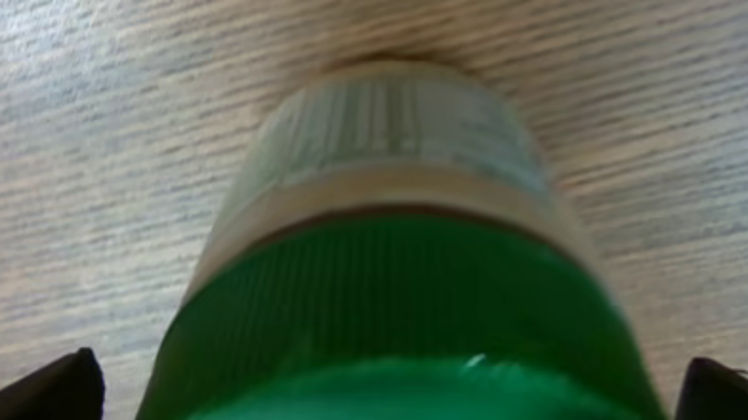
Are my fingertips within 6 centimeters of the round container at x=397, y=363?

yes

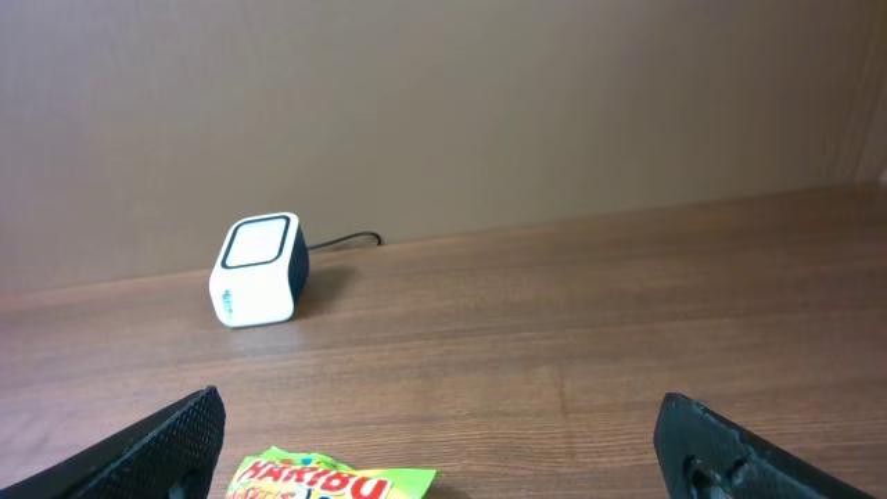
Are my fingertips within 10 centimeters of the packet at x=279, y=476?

no

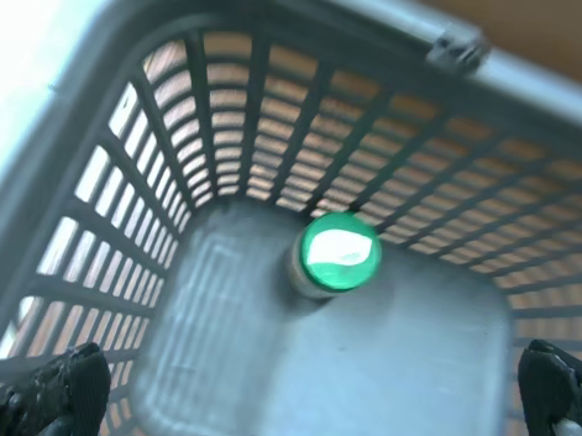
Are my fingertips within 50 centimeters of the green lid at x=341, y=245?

yes

